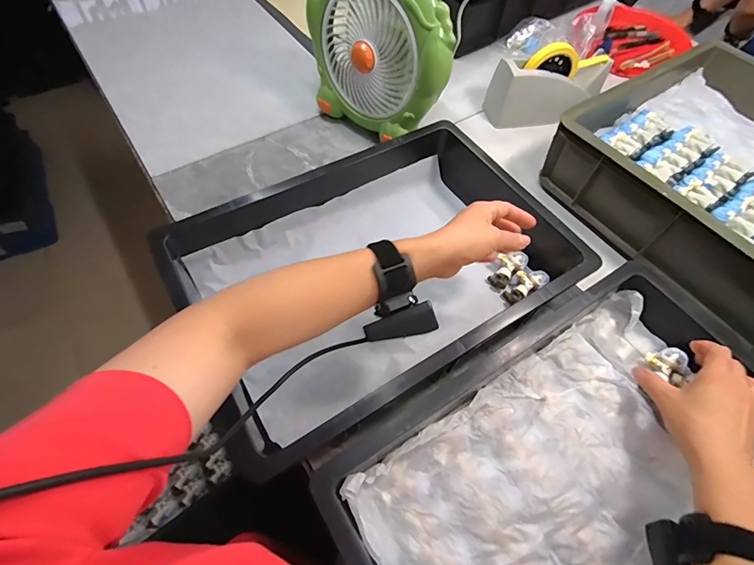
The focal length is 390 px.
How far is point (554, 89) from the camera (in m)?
0.672
